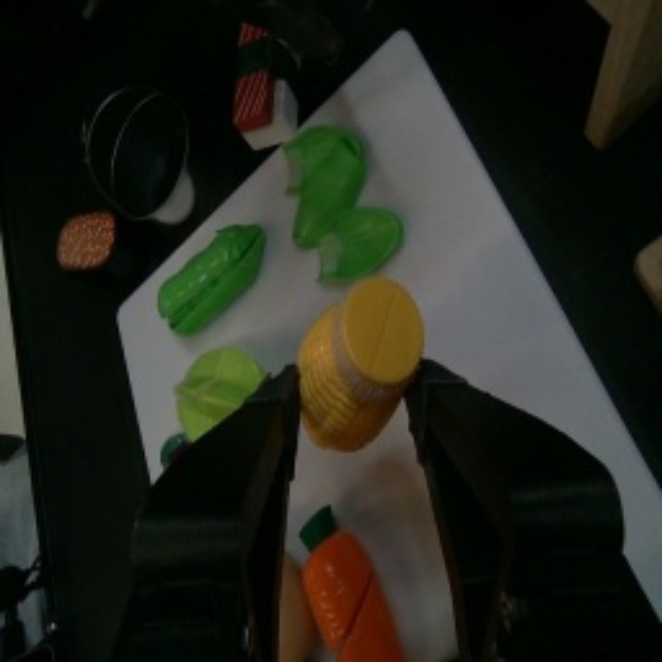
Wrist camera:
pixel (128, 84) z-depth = 379 mm.
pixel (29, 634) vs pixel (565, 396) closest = Pixel (565, 396).
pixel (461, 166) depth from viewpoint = 234 mm.
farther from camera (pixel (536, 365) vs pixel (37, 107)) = Pixel (37, 107).
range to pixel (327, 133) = 257 mm.
